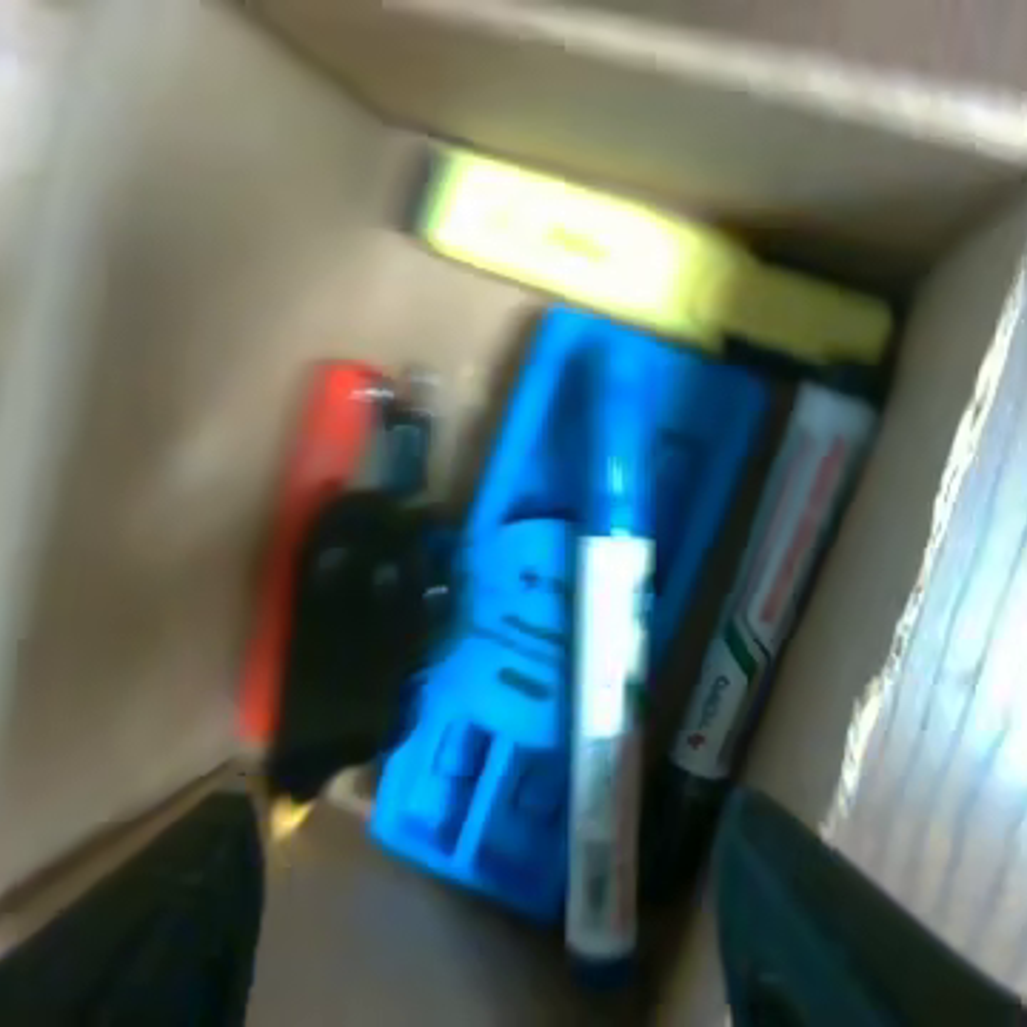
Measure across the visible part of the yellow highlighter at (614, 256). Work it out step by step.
Physical size: about 11.2 cm
Edges: (427, 189), (884, 352)
Apparent size = sqrt((884 - 427)^2 + (352 - 189)^2) = 485 px
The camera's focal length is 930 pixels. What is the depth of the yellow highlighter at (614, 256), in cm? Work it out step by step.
Depth = focal length * physical size / apparent size = 930 * 11.2 / 485 = 21.5 cm
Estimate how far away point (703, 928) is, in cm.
19.7
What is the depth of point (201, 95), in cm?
17.7
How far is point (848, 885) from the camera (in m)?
0.072
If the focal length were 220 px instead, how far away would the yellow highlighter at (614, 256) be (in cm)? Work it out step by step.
Depth = focal length * physical size / apparent size = 220 * 11.2 / 485 = 5.1 cm
